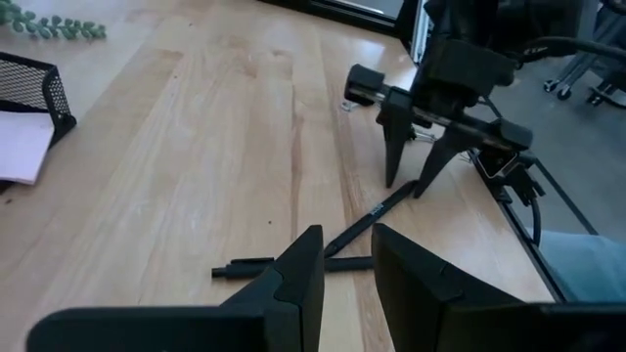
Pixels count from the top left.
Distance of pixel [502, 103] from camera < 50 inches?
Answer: No
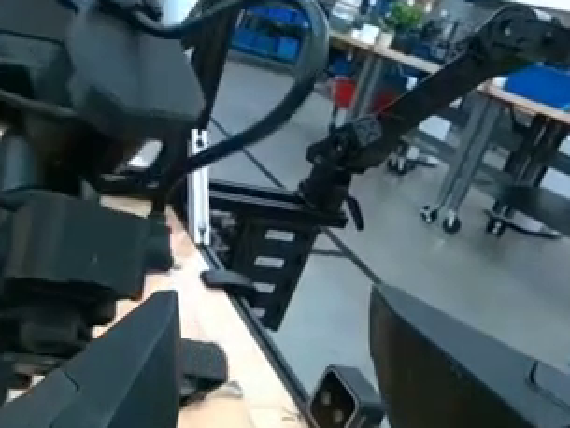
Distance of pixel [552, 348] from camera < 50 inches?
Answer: No
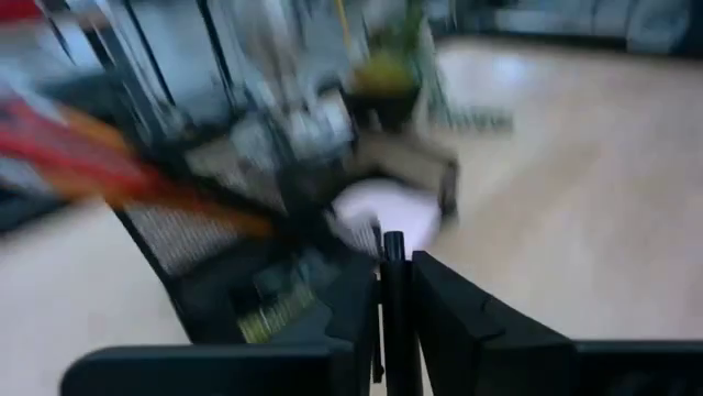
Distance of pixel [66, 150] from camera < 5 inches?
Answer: No
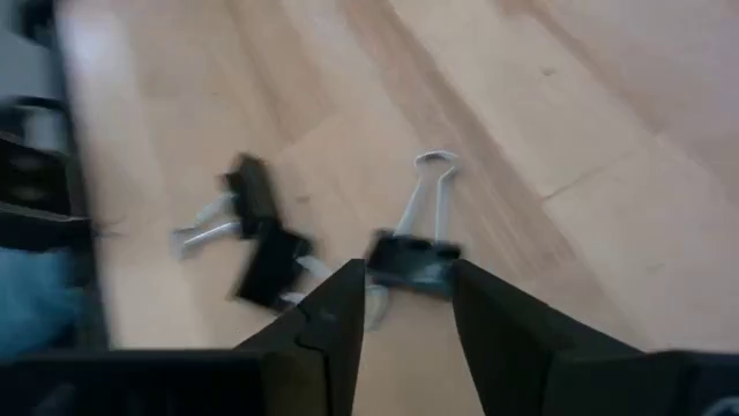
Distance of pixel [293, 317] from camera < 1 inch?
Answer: No
